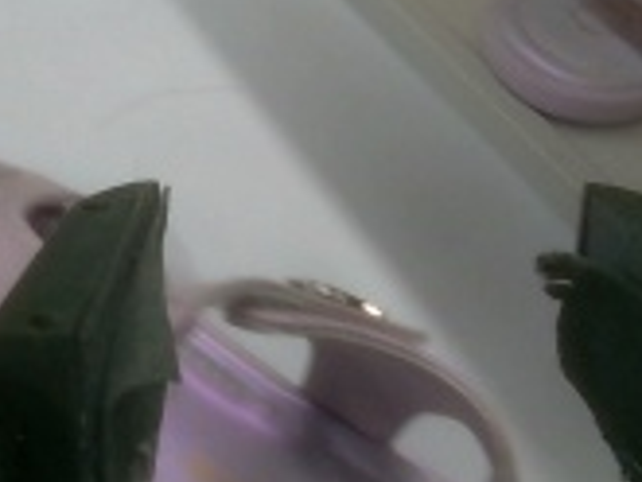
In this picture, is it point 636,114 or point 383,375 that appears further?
point 636,114

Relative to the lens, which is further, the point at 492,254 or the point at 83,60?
the point at 83,60

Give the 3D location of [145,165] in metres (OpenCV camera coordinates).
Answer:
(-0.046, -0.020, 0.220)

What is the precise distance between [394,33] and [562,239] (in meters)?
0.081

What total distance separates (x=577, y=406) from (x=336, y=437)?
0.055 metres

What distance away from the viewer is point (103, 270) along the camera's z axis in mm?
79

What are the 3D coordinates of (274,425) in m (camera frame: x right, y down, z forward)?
(-0.010, 0.039, 0.181)

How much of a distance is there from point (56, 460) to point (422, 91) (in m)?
0.192

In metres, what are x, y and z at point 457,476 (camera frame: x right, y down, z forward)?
(0.028, 0.049, 0.182)

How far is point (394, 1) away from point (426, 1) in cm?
1.0

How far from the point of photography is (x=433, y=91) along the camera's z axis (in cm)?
24.5

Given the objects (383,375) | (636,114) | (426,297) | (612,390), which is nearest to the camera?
(612,390)

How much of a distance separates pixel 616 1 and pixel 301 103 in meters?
0.092

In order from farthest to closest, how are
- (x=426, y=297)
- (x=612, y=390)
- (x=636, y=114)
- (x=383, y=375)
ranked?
(x=636, y=114)
(x=426, y=297)
(x=383, y=375)
(x=612, y=390)

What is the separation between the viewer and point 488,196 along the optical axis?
22.4 cm

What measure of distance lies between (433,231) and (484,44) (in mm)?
58

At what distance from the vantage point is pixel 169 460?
0.175 m

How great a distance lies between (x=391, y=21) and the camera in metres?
0.252

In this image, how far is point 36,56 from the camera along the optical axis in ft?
0.784

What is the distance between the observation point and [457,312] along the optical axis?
20.4 centimetres

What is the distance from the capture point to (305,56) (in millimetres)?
248

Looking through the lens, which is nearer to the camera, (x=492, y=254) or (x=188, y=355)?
(x=188, y=355)

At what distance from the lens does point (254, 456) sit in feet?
0.582
